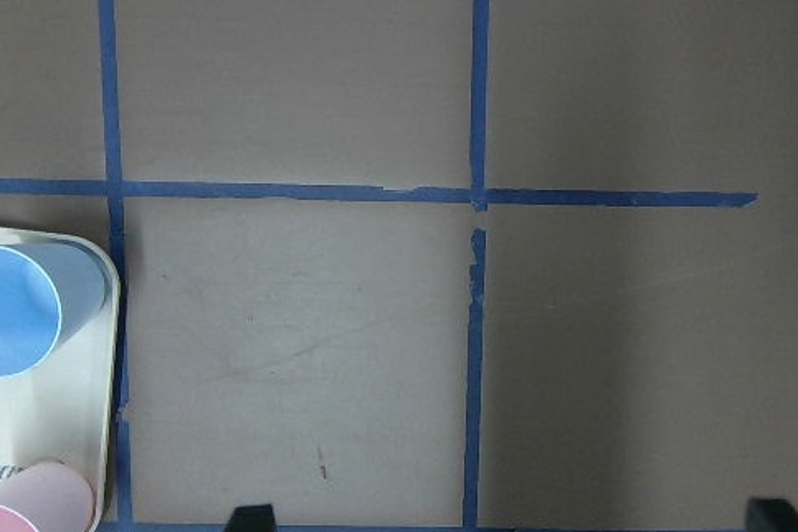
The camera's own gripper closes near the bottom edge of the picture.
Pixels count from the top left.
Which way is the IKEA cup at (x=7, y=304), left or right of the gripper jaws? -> left
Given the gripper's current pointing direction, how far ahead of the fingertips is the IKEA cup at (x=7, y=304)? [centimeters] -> 32.5
